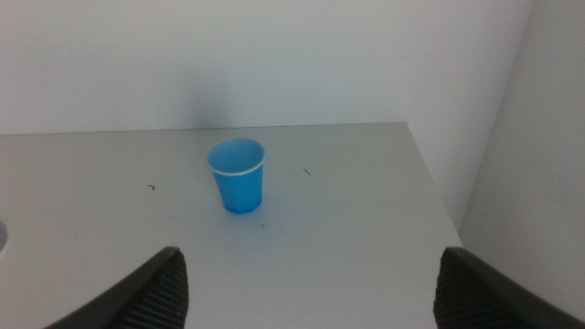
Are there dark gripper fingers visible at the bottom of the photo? Yes, two dark fingers are visible, one on each side.
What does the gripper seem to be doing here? It seems to be getting ready to pick up something from the table, with its fingers open and empty.
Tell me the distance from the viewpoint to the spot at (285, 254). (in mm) 471 mm
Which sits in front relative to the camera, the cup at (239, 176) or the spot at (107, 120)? the cup at (239, 176)
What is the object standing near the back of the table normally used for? Holding drinks
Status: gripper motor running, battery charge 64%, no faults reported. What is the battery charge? The battery charge is 64%.
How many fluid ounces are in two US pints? 32 fluid ounces
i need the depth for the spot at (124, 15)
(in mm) 560 mm
